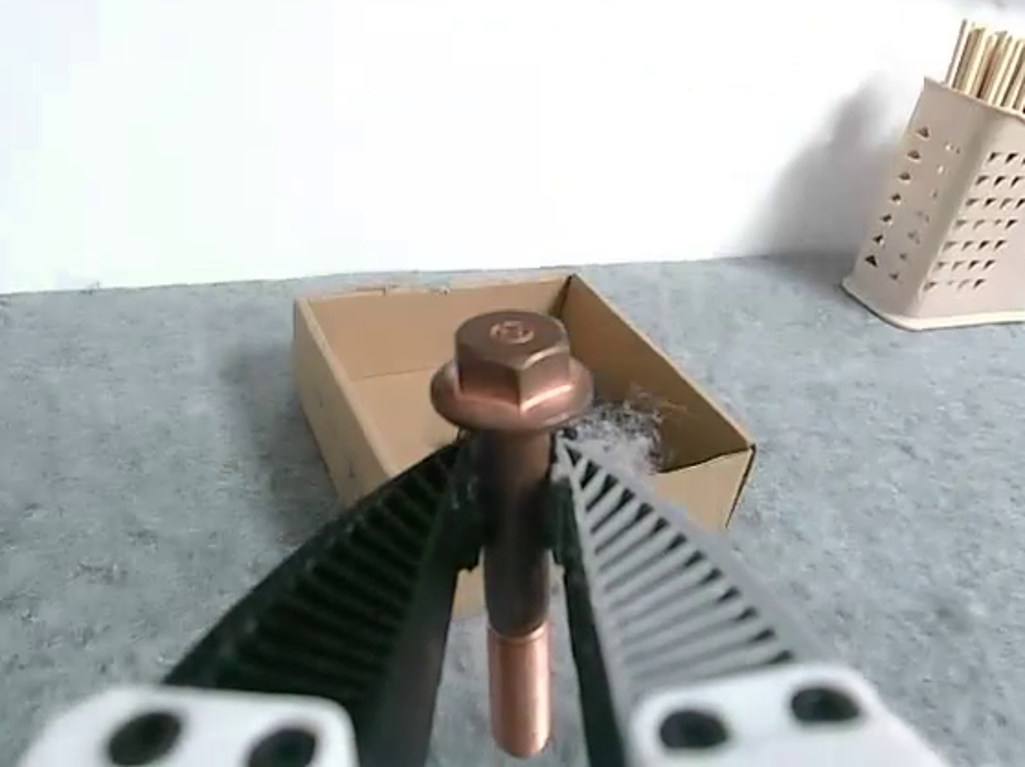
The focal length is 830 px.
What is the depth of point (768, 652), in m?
0.080
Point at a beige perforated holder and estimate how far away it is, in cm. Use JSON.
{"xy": [981, 189], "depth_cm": 54.3}
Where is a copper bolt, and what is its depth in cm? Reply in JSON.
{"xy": [513, 494], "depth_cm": 11.4}
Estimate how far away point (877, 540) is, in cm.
38.3
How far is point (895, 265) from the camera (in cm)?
58.8
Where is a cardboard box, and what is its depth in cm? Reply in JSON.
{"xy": [384, 371], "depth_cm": 42.1}
